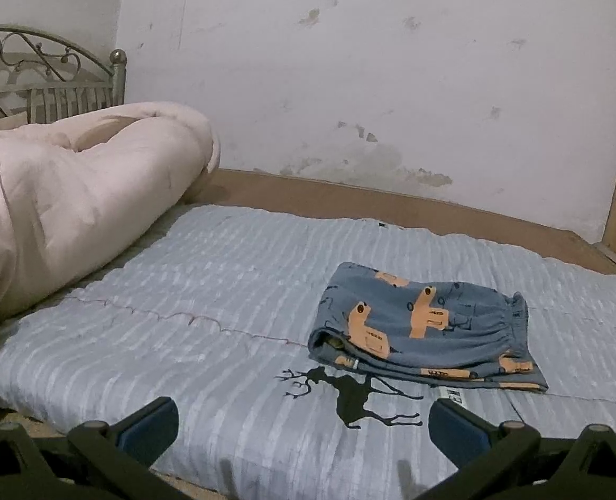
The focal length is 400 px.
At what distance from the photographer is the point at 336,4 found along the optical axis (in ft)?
4.42

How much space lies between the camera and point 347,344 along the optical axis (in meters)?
0.32

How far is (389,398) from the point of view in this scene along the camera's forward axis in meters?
0.27

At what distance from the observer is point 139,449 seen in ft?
0.32

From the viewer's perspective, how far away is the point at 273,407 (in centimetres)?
24.3

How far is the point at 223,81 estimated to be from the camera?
1.55 m

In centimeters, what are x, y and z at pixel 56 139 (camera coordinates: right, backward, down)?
(-66.0, -86.4, -31.9)

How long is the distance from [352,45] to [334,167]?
51.4 centimetres

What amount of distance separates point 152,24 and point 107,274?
1.59 m

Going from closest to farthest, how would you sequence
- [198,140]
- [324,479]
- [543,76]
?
[324,479] → [198,140] → [543,76]

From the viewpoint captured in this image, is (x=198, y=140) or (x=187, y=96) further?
(x=187, y=96)

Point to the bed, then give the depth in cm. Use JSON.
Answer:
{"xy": [206, 279], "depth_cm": 48.2}

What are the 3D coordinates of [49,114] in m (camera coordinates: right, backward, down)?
(-1.001, -1.237, -0.574)

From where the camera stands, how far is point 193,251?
57.0 centimetres

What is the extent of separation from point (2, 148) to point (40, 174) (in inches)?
2.43

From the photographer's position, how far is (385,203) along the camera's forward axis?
1298 mm

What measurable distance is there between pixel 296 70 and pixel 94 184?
1213 millimetres

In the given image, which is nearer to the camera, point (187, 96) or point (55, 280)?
point (55, 280)
